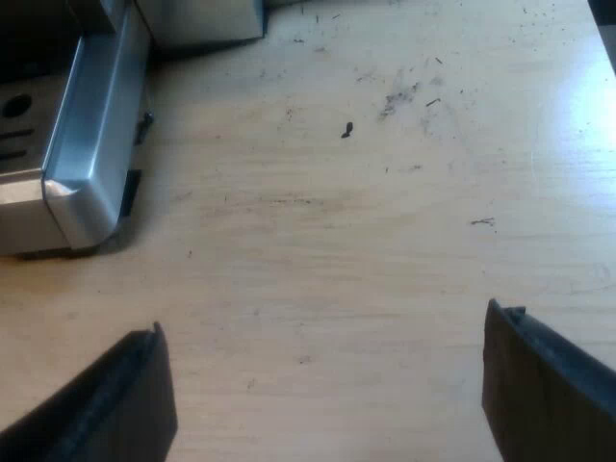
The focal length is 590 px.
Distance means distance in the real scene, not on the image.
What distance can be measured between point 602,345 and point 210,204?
224 mm

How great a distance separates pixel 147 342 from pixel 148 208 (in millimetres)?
278

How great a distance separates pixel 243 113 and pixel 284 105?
0.091 ft

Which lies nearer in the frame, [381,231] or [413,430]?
[413,430]

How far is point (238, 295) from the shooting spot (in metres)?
0.318

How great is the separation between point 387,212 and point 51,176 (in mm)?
182

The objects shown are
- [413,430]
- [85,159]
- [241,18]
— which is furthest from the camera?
[241,18]

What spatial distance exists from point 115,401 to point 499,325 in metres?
0.065

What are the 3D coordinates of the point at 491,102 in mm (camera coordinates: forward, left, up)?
(360, -106, 85)

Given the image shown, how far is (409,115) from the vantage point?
36.6 centimetres

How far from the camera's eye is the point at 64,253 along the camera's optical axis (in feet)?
1.169

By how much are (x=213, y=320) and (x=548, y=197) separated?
0.190 metres

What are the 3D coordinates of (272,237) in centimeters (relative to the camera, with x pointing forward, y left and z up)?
(33.5, 2.5, 0.2)

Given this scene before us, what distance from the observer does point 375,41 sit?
1.339ft

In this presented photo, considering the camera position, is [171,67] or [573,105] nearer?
[573,105]

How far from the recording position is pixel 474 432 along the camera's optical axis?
0.847ft

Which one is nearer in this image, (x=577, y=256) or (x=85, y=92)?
(x=577, y=256)

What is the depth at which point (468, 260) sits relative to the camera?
304 millimetres

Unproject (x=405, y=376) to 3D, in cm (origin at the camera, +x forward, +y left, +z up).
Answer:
(27.7, -4.2, -6.4)

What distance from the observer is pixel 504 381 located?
104mm

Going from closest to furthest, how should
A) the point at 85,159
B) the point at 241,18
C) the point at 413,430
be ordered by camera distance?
the point at 413,430
the point at 85,159
the point at 241,18

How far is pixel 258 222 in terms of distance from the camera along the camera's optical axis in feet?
1.123

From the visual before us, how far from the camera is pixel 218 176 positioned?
36.8 centimetres
